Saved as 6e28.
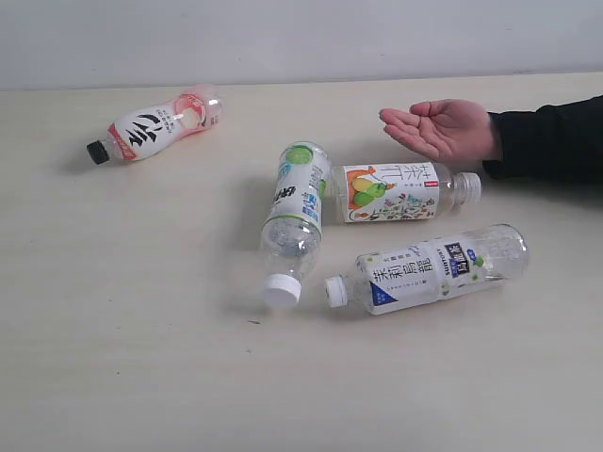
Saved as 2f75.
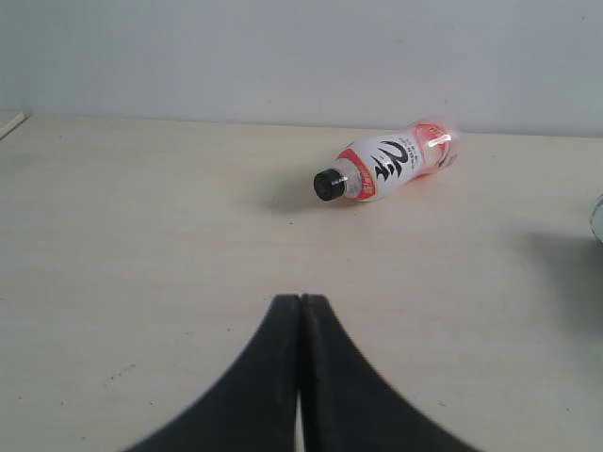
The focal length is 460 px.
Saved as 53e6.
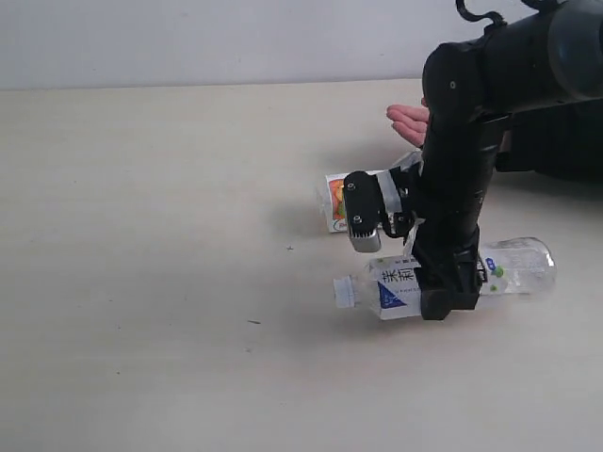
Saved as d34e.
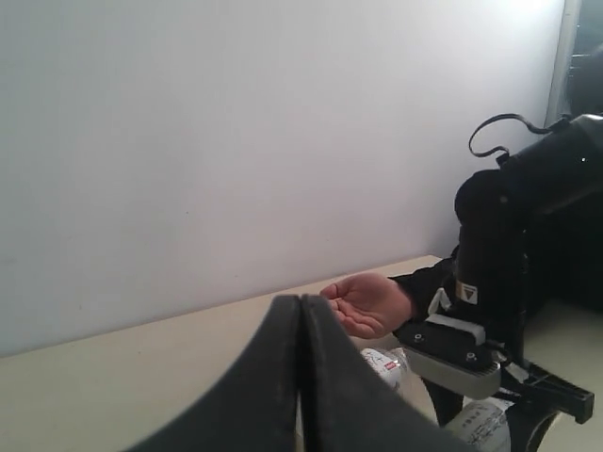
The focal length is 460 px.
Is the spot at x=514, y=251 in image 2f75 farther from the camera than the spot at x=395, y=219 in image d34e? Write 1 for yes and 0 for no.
0
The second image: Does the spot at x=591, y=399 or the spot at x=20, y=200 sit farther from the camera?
the spot at x=20, y=200
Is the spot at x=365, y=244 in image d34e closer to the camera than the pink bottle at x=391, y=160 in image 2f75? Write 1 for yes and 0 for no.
0
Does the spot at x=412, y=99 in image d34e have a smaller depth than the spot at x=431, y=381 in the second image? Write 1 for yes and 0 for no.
0
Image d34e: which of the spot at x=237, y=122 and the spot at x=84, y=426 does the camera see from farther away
the spot at x=237, y=122
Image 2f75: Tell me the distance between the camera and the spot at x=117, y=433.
28.3 centimeters
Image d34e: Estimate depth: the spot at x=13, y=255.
60.4 centimeters
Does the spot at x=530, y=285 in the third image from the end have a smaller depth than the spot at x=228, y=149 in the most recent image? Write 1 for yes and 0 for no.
1
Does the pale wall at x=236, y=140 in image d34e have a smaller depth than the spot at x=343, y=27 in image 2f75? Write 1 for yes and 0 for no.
0
